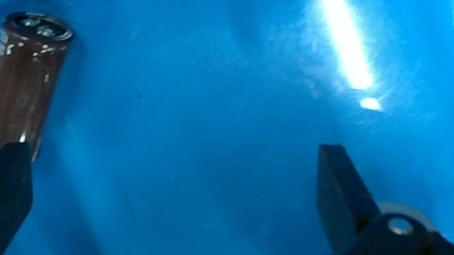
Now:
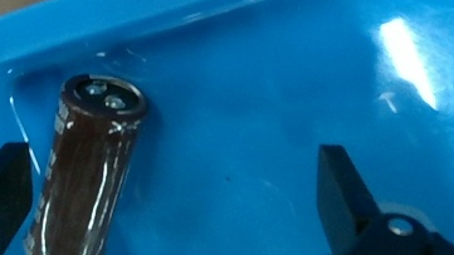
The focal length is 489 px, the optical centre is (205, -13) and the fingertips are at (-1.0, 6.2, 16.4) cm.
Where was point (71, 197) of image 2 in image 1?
[10, 104]
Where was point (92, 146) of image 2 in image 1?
[27, 64]
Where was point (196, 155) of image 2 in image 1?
[114, 76]
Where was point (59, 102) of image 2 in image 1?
[1, 30]
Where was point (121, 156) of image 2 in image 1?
[51, 73]
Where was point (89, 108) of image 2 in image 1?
[25, 35]
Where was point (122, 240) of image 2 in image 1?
[55, 147]
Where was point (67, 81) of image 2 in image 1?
[7, 14]
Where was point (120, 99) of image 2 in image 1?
[50, 29]
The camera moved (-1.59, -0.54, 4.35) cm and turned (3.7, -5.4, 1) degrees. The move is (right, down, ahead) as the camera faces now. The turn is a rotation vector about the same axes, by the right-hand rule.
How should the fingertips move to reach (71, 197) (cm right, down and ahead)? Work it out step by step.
Same point in image 1: (10, 104)
Lens distortion: small
With the camera's turn undone = (10, 104) rotated by (-3.7, 5.4, -1) degrees = (61, 137)
Parallax in y = 137 - 197 = -60 px
Pixels from centre = 137 - (-13) = 150 px
Depth = (focal length · move down - pixels from centre · move ahead) / parallax = (489 · (-0.54) - 150 · 4.35) / (-60) = (-264.06 - 652.5) / (-60) = -916.56 / (-60) = 15.3 cm
Right of the camera = (x - centre x) · depth / focal length = (71 - 205) · 15.3 / 489 = -4.2 cm
Down from the camera = (y - centre y) · depth / focal length = (197 - (-13)) · 15.3 / 489 = 6.6 cm
Offset = (right, down, depth) - fingertips = (-4.2, 6.6, 15.3) - (-1.0, 6.2, 16.4) = (-3.2, 0.4, -1.1) cm
Between the fingers? maybe
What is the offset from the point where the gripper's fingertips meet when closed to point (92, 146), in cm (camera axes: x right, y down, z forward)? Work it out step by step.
Same point in image 1: (27, 64)
Lens distortion: small
With the camera's turn undone = (27, 64) rotated by (-3.7, 5.4, -1) degrees = (77, 97)
Parallax in y = 97 - 146 = -49 px
Pixels from centre = 97 - (-13) = 110 px
Depth = (focal length · move down - pixels from centre · move ahead) / parallax = (489 · (-0.54) - 110 · 4.35) / (-49) = (-264.06 - 478.5) / (-49) = -742.56 / (-49) = 15.2 cm
Right of the camera = (x - centre x) · depth / focal length = (92 - 205) · 15.2 / 489 = -3.5 cm
Down from the camera = (y - centre y) · depth / focal length = (146 - (-13)) · 15.2 / 489 = 4.9 cm
Offset = (right, down, depth) - fingertips = (-3.5, 4.9, 15.2) - (-1.0, 6.2, 16.4) = (-2.5, -1.3, -1.2) cm
Between the fingers? maybe
